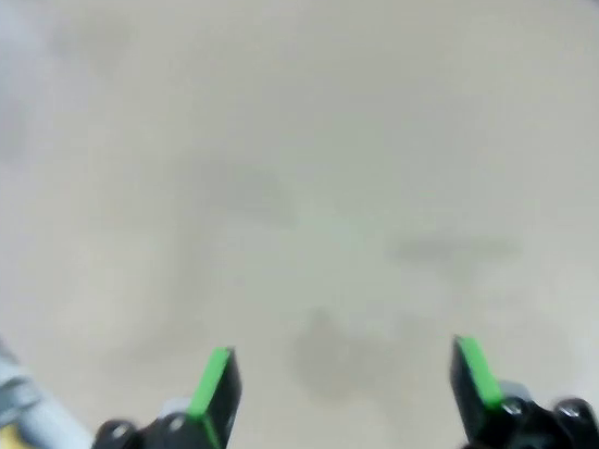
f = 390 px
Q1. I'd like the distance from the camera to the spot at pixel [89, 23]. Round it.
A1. 29 cm.

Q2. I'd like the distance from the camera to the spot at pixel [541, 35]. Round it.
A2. 22 cm.

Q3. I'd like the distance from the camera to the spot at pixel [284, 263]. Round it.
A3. 25 cm.

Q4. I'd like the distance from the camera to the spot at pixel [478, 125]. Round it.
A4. 23 cm.

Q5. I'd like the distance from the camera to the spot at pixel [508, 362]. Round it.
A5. 22 cm.

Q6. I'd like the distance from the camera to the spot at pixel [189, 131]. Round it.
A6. 27 cm.

